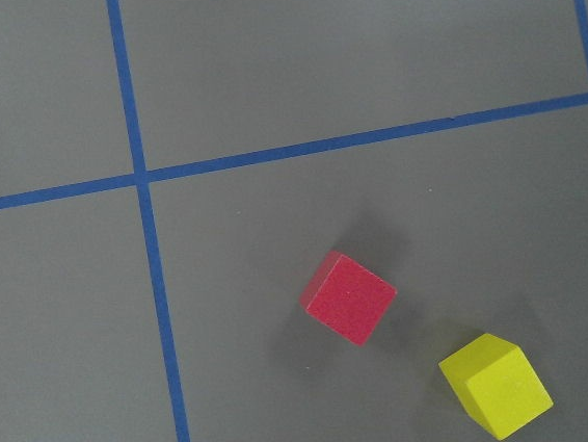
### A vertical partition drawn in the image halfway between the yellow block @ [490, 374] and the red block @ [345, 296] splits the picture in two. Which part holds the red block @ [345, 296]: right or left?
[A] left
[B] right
A

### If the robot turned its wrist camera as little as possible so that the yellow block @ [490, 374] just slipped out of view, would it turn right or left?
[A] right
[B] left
B

